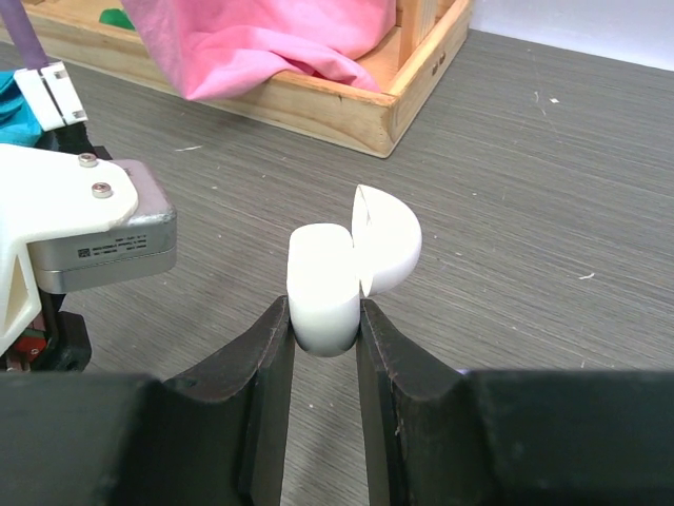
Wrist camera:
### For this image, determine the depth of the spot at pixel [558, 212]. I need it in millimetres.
The spot at pixel [558, 212] sits about 320 millimetres away.

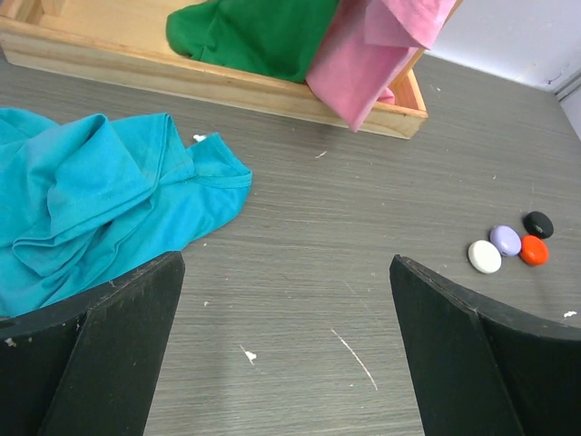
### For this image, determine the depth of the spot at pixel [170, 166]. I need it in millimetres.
The spot at pixel [170, 166] sits about 398 millimetres away.

